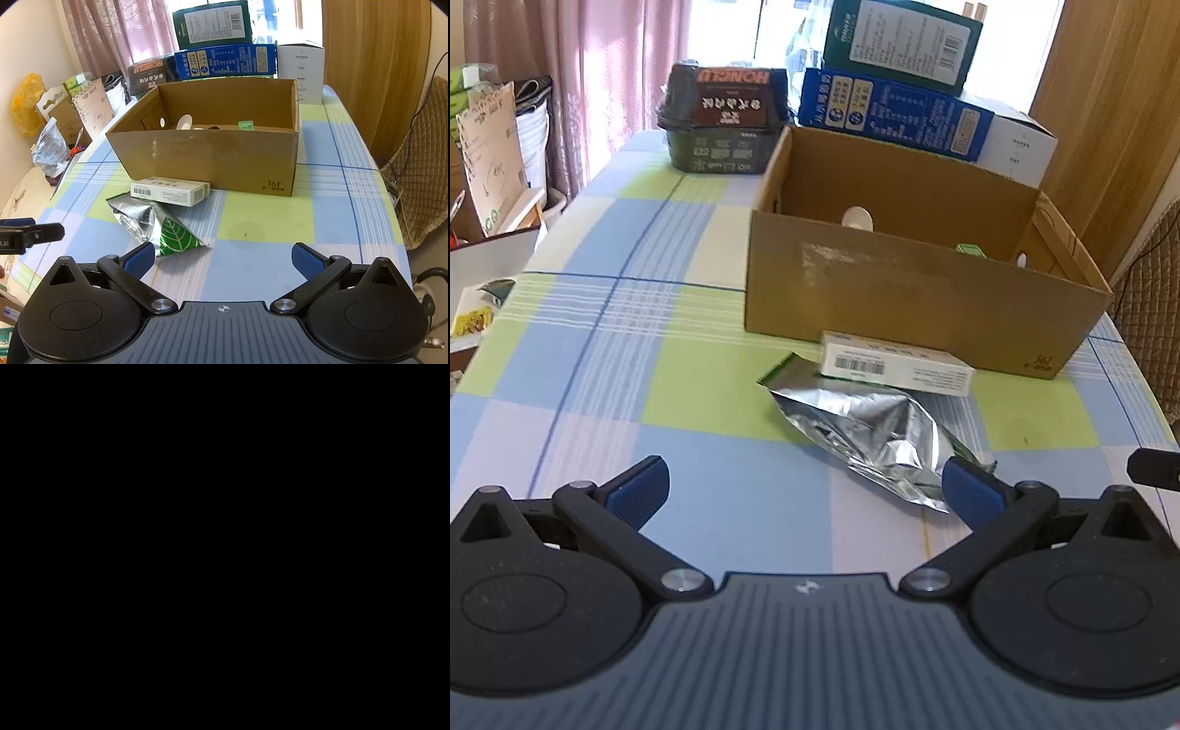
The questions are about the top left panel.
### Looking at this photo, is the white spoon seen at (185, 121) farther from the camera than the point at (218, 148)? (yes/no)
yes

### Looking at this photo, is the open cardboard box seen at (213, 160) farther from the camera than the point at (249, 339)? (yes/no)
yes

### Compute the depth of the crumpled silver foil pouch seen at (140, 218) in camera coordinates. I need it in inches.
12.1 inches

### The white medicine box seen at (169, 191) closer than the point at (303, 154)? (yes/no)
yes

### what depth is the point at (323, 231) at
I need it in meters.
0.289 meters

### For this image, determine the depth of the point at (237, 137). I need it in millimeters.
274 millimeters

